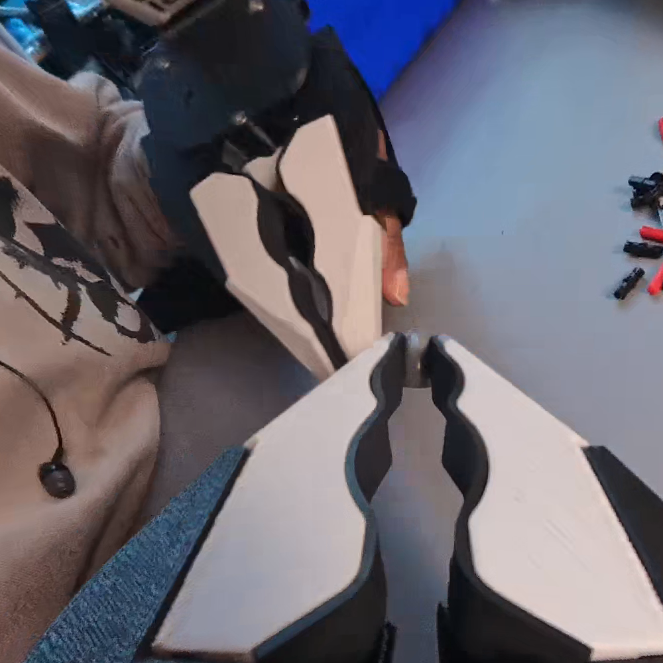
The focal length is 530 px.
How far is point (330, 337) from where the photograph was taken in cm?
19.6

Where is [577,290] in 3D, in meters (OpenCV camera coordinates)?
(0.111, -0.017, 0.225)

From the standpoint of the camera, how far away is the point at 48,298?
1.140 feet

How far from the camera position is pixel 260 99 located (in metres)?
0.215

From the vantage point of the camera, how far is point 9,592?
0.227 m

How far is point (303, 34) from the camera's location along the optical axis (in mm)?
212

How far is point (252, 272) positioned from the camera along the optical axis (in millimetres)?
209

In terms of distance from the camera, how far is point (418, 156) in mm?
401

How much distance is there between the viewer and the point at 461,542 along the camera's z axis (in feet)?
0.237

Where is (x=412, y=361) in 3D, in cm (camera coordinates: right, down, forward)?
(2.4, 0.9, 14.6)

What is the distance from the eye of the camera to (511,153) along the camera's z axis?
0.333 metres

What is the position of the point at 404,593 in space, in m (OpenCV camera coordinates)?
(0.027, 0.093, 0.176)
